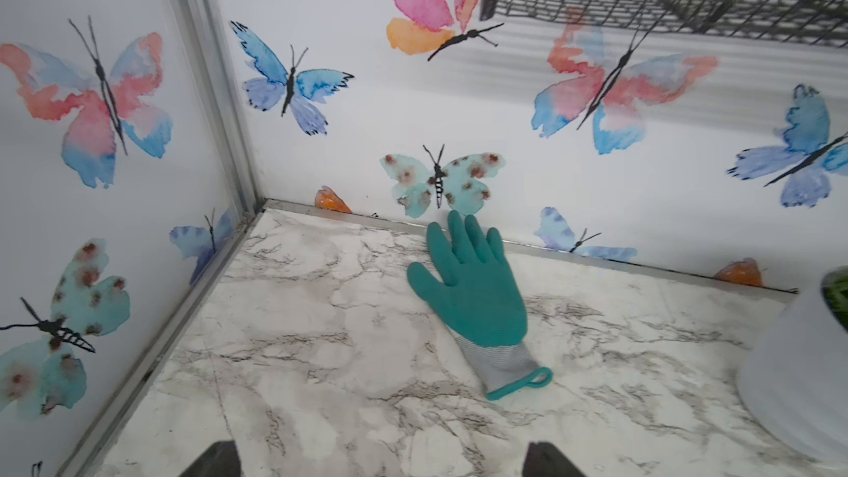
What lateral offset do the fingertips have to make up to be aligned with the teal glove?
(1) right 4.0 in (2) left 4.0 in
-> (1)
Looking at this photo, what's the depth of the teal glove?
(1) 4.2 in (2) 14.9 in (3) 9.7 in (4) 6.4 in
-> (2)
